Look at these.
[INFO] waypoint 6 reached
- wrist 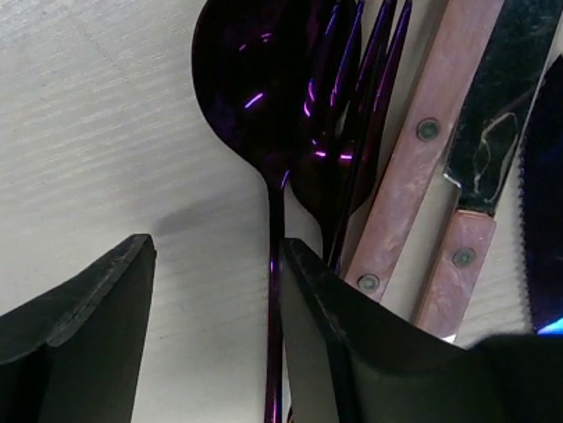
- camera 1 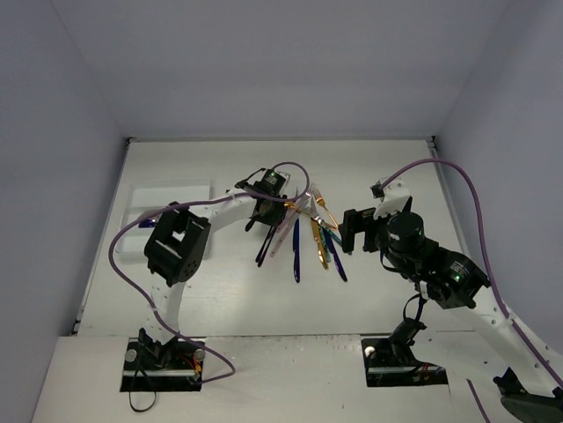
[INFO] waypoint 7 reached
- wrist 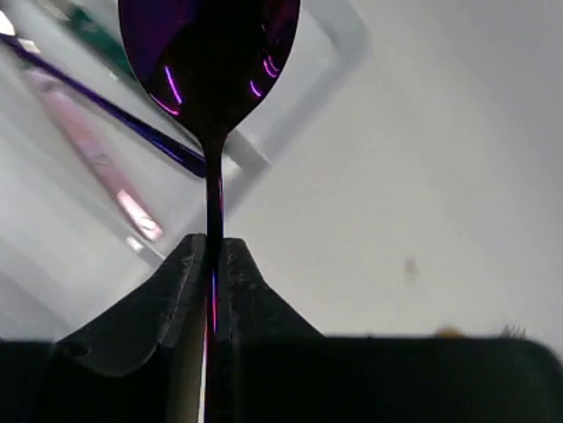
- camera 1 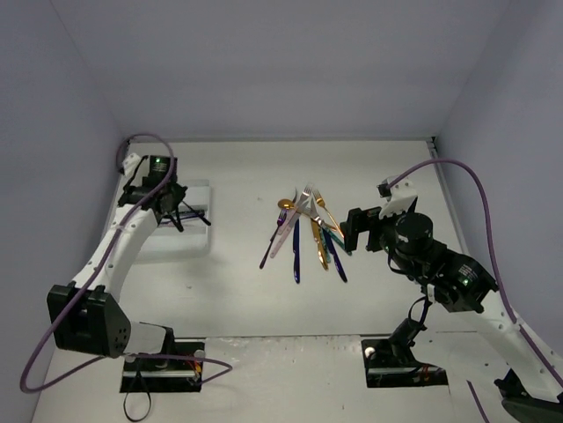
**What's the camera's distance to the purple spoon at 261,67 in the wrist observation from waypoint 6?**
12.2 centimeters, roughly.

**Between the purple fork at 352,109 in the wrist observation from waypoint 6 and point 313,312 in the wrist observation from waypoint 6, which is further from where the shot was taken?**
The purple fork at 352,109 in the wrist observation from waypoint 6, it's more distant.

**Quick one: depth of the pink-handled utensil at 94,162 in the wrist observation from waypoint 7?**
The camera is 29.0 centimeters from the pink-handled utensil at 94,162 in the wrist observation from waypoint 7.

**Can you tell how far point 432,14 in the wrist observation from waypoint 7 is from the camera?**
Close to 39.5 centimeters.

